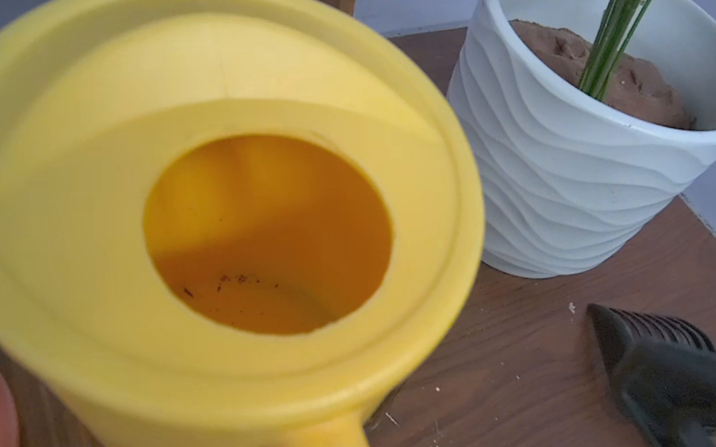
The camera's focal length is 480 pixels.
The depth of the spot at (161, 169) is 9cm.
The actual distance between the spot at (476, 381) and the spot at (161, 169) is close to 35cm.
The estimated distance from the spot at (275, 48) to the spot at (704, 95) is 39cm.
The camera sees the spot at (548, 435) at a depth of 37cm.
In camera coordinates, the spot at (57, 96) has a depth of 9cm.
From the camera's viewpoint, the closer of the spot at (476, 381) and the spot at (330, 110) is the spot at (330, 110).
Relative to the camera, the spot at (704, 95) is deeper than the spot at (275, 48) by 27cm.
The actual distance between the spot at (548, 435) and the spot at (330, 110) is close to 36cm.
